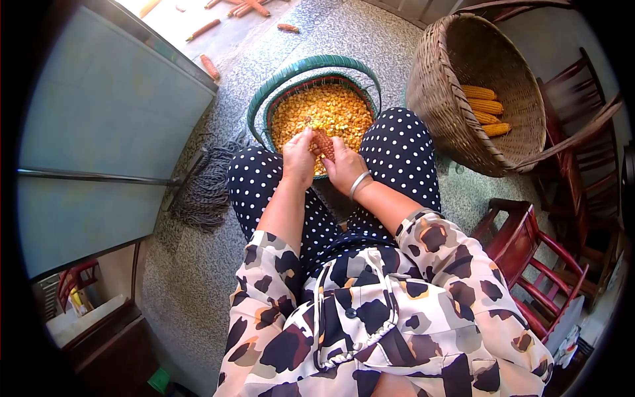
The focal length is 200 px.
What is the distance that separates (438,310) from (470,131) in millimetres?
372

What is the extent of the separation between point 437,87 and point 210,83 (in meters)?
0.819

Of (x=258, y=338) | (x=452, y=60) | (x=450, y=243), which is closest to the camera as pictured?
(x=258, y=338)

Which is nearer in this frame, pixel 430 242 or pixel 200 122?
pixel 430 242

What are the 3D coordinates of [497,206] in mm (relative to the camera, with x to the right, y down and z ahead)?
(772, 62, 696)

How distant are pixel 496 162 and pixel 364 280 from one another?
391 mm

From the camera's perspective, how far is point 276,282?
0.868 feet

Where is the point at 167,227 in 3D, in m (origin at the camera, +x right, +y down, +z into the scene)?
(-0.777, 0.169, 0.741)

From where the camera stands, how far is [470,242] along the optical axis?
230 millimetres

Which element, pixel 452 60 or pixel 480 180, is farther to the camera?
pixel 480 180

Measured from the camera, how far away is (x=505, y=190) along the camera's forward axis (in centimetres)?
77.4

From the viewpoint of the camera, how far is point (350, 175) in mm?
360

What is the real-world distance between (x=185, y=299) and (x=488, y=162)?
1347 mm

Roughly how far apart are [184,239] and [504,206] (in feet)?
4.726

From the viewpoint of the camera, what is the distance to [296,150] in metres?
0.340

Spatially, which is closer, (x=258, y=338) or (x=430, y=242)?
(x=258, y=338)

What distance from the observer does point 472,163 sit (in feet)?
1.366

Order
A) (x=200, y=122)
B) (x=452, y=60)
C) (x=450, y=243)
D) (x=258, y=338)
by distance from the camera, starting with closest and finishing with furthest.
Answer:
1. (x=258, y=338)
2. (x=450, y=243)
3. (x=452, y=60)
4. (x=200, y=122)

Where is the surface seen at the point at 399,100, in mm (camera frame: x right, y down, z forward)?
(281, -366, 715)

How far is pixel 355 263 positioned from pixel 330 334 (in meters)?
0.147

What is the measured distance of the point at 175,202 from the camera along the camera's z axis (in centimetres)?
68.9

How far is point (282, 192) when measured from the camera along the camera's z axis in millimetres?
329

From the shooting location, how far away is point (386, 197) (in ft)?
1.113
